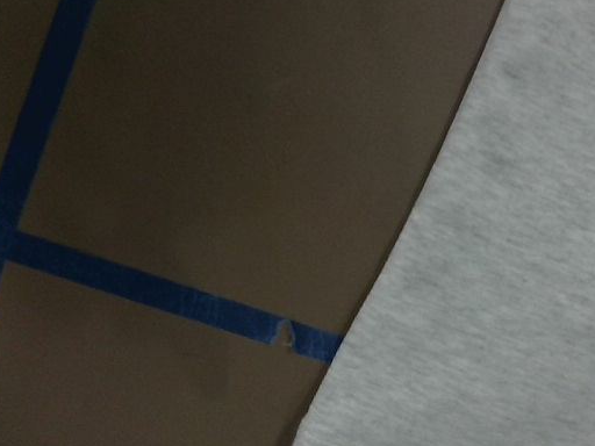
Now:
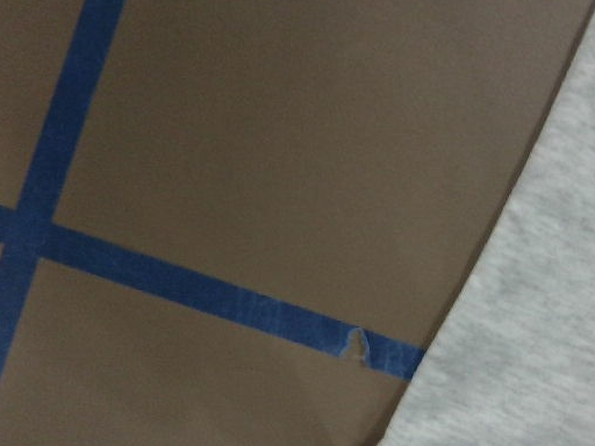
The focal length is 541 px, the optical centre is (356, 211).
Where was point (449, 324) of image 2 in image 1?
[361, 315]
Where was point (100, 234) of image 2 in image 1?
[60, 239]
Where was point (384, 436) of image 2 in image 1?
[307, 411]
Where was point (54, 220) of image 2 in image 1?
[18, 227]
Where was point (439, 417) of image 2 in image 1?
[355, 395]
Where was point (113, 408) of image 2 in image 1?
[70, 391]
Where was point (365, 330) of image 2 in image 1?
[292, 321]
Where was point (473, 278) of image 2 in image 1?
[381, 276]
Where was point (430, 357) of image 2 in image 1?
[346, 343]
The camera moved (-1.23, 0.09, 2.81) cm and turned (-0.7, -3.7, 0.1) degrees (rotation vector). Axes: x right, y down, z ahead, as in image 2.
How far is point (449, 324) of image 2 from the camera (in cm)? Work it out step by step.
Match in image 1: (361, 315)
Lens distortion: small
Corrected for the turn = (361, 315) rotated by (0.7, 3.7, -0.1) degrees = (396, 308)
Disparity in x = 396 − 449 = -53 px
Pixels from centre = 396 − 356 = 40 px
Depth = (focal length × move right − pixels from centre × move ahead) ÷ disparity = (541 × (-1.23) − 40 × 2.81) ÷ (-53) = (-665.43 − 112.4) ÷ (-53) = -777.83 ÷ (-53) = 14.7 cm
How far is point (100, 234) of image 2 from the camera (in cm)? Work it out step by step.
Match in image 1: (60, 239)
Lens distortion: small
Corrected for the turn = (60, 239) rotated by (0.7, 3.7, -0.1) degrees = (104, 232)
Disparity in x = 104 − 100 = 4 px, too small to triangulate
Depth ≈ 14.6 cm
